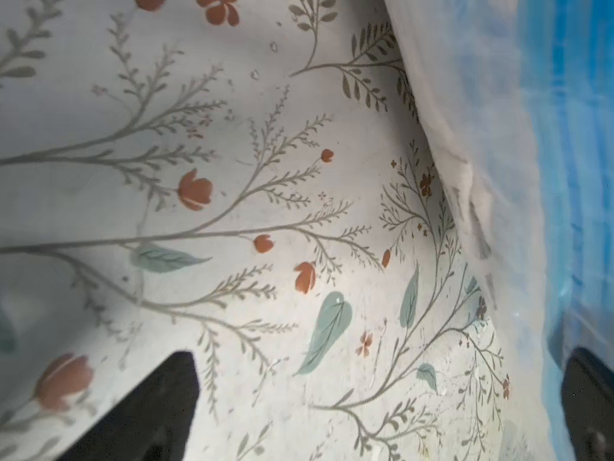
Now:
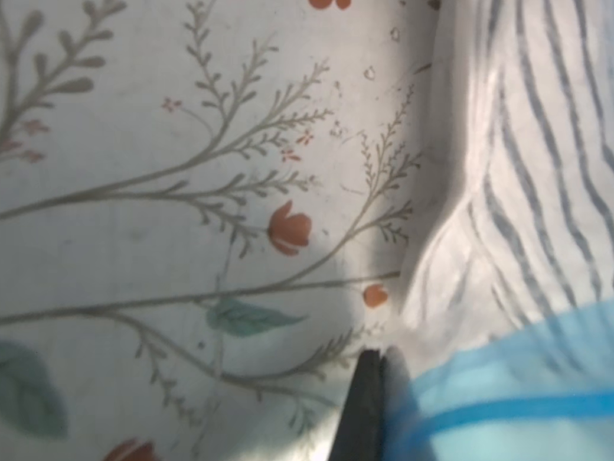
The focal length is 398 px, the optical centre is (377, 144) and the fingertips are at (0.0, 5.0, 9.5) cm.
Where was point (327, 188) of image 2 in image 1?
[224, 160]
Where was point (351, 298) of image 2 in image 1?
[245, 245]
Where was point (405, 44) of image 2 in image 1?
[281, 55]
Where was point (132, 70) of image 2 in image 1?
[67, 62]
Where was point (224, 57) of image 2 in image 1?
[140, 56]
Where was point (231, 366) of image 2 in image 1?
[150, 295]
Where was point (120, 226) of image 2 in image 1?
[58, 183]
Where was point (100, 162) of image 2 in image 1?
[40, 132]
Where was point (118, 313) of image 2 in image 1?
[57, 252]
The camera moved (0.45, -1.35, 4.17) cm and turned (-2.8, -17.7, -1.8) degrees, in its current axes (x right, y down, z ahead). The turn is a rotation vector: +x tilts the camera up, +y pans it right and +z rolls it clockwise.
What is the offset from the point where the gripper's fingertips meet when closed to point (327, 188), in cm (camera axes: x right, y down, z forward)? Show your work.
Match in image 1: (224, 160)
Lens distortion: small
Without the rotation = (224, 160) rotated by (2.8, 17.7, 1.8) degrees = (354, 137)
Parallax in y = 137 − 188 = -51 px
Pixels from centre = 137 − 144 = -7 px
Depth = (focal length × move down − pixels from centre × move ahead) ÷ parallax = (398 × (-1.35) − (-7) × 4.17) ÷ (-51) = (-537.3 − (-29.19)) ÷ (-51) = -508.11 ÷ (-51) = 10.0 cm
Right of the camera = (x − centre x) × depth ÷ focal length = (327 − 377) × 10.0 ÷ 398 = -1.3 cm
Down from the camera = (y − centre y) × depth ÷ focal length = (188 − 144) × 10.0 ÷ 398 = 1.1 cm
Offset = (right, down, depth) − fingertips = (-1.3, 1.1, 10.0) − (0.0, 5.0, 9.5) = (-1.3, -3.9, 0.5) cm
Would closing now pinch that exact spot? no
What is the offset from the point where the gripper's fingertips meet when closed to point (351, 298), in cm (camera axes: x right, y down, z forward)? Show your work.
Match in image 1: (245, 245)
Lens distortion: small
Without the rotation = (245, 245) rotated by (2.8, 17.7, 1.8) degrees = (371, 218)
Parallax in y = 218 − 298 = -80 px
Pixels from centre = 218 − 144 = 74 px
Depth = (focal length × move down − pixels from centre × move ahead) ÷ parallax = (398 × (-1.35) − 74 × 4.17) ÷ (-80) = (-537.3 − 308.58) ÷ (-80) = -845.88 ÷ (-80) = 10.6 cm
Right of the camera ≈ -0.7 cm
Down from the camera ≈ 3.8 cm
Offset = (right, down, depth) − fingertips = (-0.7, 3.8, 10.6) − (0.0, 5.0, 9.5) = (-0.7, -1.2, 1.1) cm
Would closing now pinch that exact spot? no
